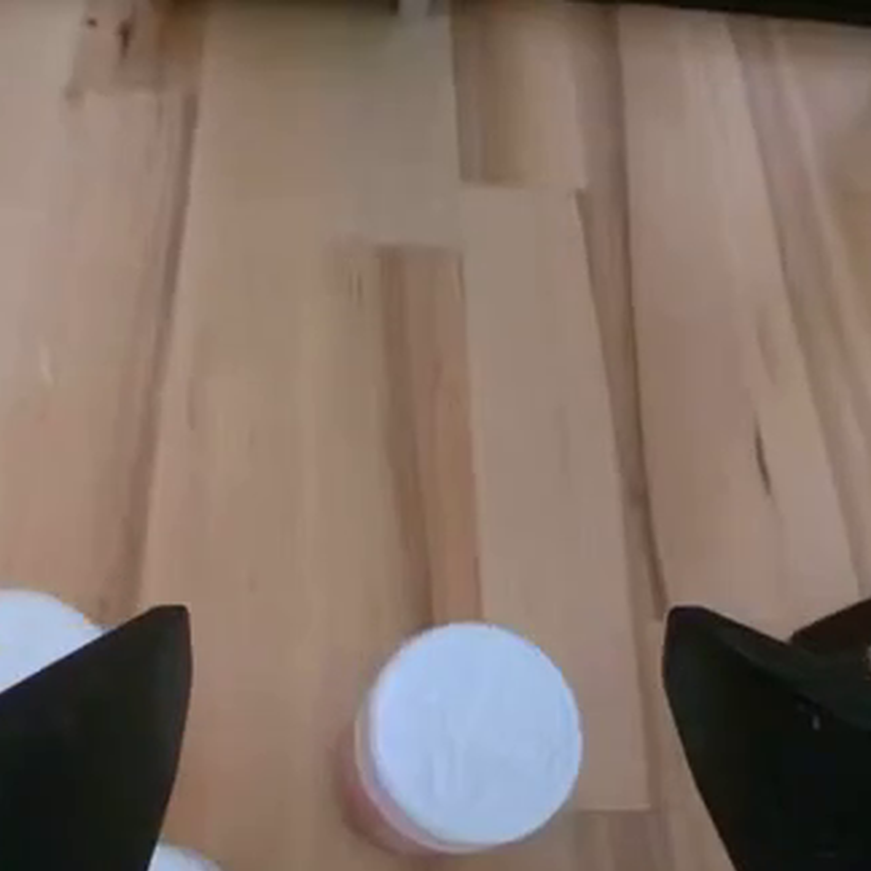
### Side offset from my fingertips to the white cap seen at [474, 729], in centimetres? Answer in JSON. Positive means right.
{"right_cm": 0.9}

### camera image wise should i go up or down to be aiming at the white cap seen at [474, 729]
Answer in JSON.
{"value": "down"}

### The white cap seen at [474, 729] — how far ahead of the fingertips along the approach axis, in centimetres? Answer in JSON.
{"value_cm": 3.1}

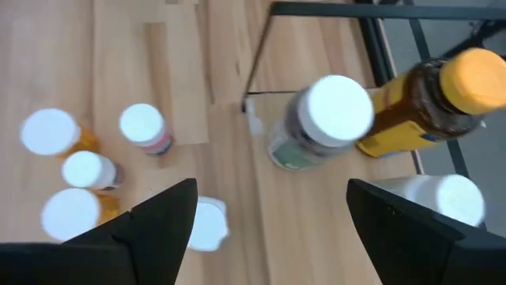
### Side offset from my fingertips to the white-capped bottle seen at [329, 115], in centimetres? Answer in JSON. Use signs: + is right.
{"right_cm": 4.2}

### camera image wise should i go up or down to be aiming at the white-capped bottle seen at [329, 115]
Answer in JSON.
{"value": "up"}

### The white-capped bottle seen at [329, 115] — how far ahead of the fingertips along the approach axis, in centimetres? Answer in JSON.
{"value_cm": 7.8}

